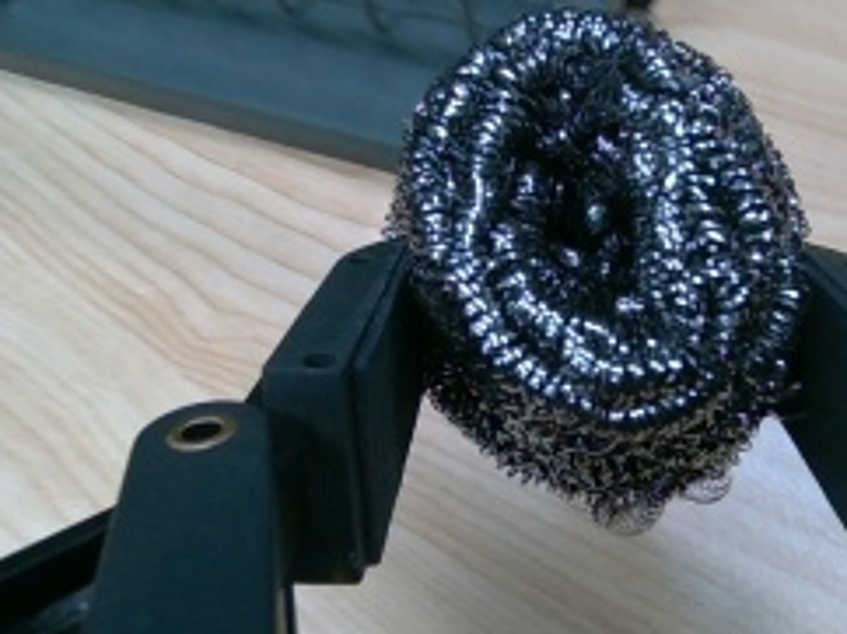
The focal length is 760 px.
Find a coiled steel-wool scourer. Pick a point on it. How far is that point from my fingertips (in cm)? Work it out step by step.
Where the fingertips would meet: pixel (597, 317), depth ≈ 11.2 cm
Coiled steel-wool scourer: pixel (596, 218), depth ≈ 8.7 cm
Forward = object depth − fingertip depth = 8.7 − 11.2 = -2.5 cm
Right of the fingertips ≈ -0.2 cm
Down from the fingertips ≈ -1.3 cm
Straight-line distance = √(forward² + right² + down²) = √((-2.5)² + (-0.2)² + (-1.3)²) = 2.8 cm
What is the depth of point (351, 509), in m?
0.073
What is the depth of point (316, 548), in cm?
7.4
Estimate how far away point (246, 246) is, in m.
0.213
